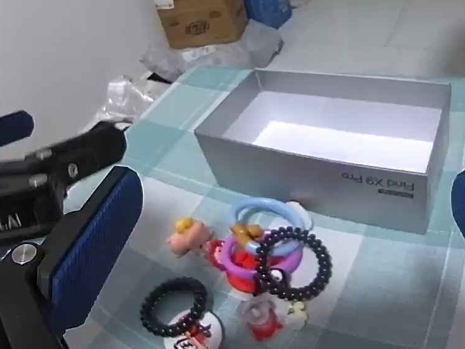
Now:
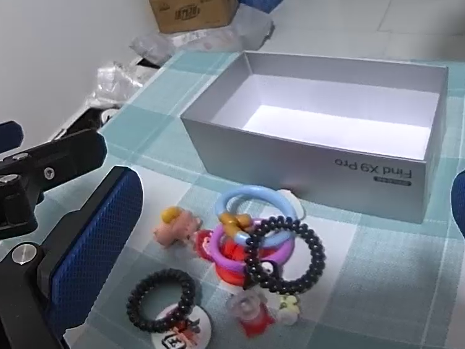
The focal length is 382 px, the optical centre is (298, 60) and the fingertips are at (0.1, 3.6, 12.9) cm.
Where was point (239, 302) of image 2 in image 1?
[249, 308]
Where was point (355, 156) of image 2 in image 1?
[361, 170]
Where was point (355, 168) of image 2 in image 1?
[360, 181]
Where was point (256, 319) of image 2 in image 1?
[265, 324]
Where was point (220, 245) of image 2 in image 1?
[231, 255]
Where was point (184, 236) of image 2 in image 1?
[197, 245]
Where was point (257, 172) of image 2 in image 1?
[267, 185]
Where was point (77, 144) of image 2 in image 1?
[100, 140]
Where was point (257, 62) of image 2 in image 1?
[267, 79]
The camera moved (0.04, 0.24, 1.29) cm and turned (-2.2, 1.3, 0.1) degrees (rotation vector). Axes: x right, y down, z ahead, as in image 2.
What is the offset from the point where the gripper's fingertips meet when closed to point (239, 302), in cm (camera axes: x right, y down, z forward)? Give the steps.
In image 1: (249, 308)
Lens distortion: too large to triangulate
Estimated depth ≈ 20.0 cm
Right of the camera ≈ -3.6 cm
Down from the camera ≈ 14.9 cm
Offset = (right, down, depth) - fingertips = (-3.6, 14.9, 20.0) - (0.1, 3.6, 12.9) = (-3.7, 11.3, 7.1) cm
If I closed now, would that point be between the fingertips? no
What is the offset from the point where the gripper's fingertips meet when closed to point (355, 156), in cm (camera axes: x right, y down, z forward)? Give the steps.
In image 1: (361, 170)
Lens distortion: small
Corrected for the turn = (361, 170) rotated by (2.2, -1.3, -0.1) degrees = (352, 154)
Shift in x = 352 - 355 = -3 px, too small to triangulate
Estimated depth ≈ 21.7 cm
Right of the camera ≈ 3.4 cm
Down from the camera ≈ 5.6 cm
Offset = (right, down, depth) - fingertips = (3.4, 5.6, 21.7) - (0.1, 3.6, 12.9) = (3.3, 2.0, 8.8) cm
If I closed now, would that point be between the fingertips? no
